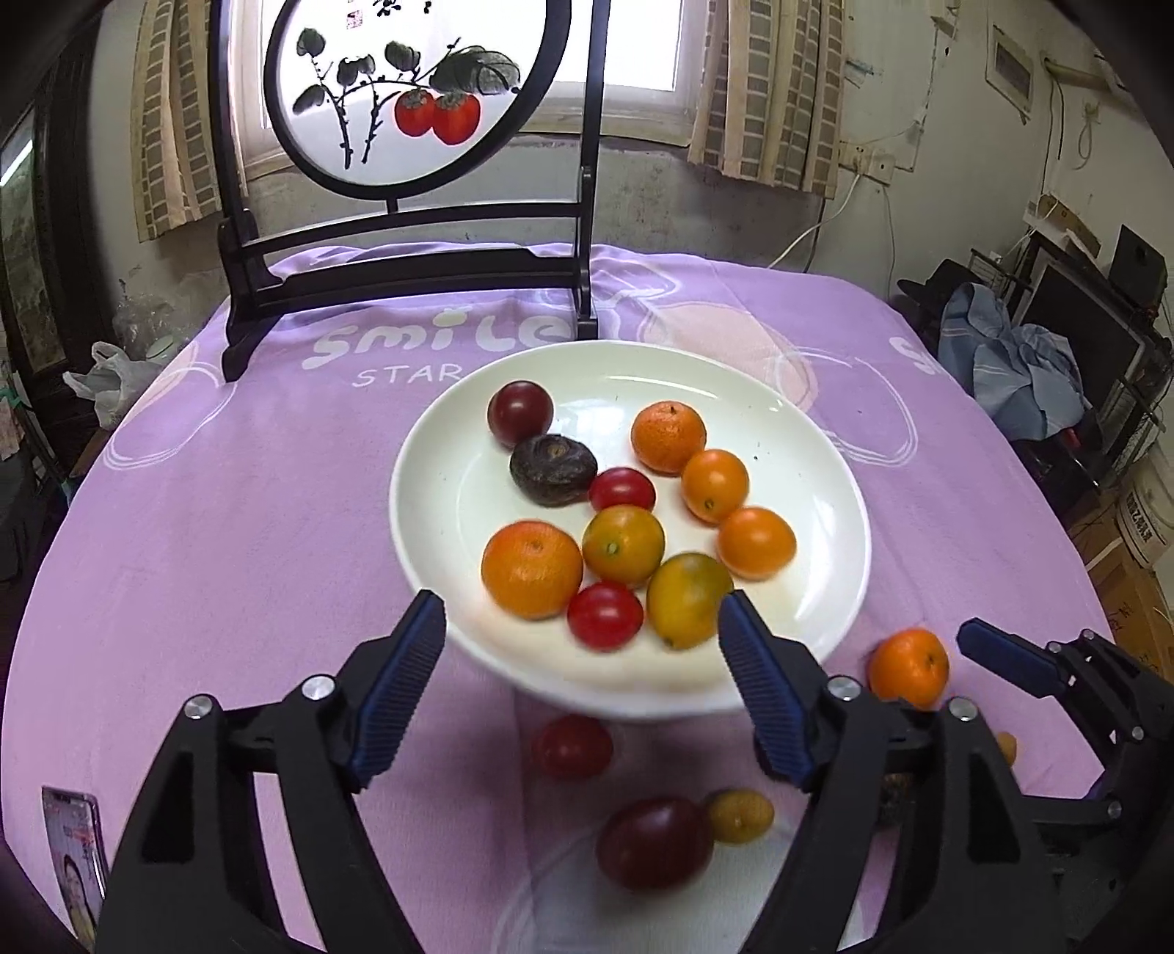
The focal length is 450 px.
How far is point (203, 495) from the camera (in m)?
0.23
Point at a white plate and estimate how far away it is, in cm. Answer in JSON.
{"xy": [454, 494], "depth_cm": 24.1}
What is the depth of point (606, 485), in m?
0.22
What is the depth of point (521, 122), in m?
0.25
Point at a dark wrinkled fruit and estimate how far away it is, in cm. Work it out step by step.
Pixel: (552, 468)
Edge pixels: (512, 453), (590, 486)
Apparent size = sqrt((590 - 512)^2 + (486 - 453)^2) = 85 px
Actual size: about 4.5 cm
Depth = focal length * actual size / apparent size = 450 * 4.5 / 85 = 23.8 cm
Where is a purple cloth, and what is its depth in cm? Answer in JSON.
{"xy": [221, 558], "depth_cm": 20.2}
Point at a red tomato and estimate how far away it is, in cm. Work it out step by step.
Pixel: (605, 614)
Edge pixels: (581, 642), (627, 589)
Apparent size = sqrt((627 - 581)^2 + (642 - 589)^2) = 70 px
Actual size: about 2.9 cm
Depth = focal length * actual size / apparent size = 450 * 2.9 / 70 = 18.6 cm
